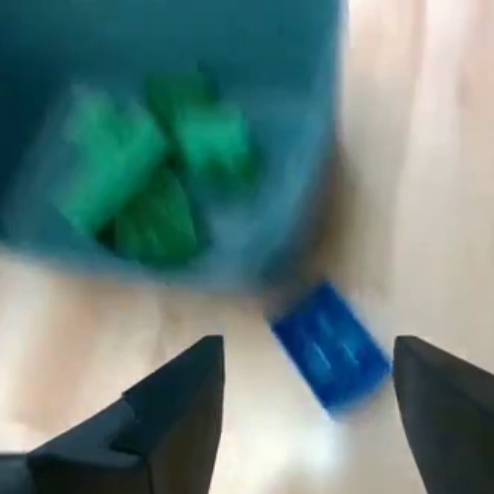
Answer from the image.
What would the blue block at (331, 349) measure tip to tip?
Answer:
2 inches.
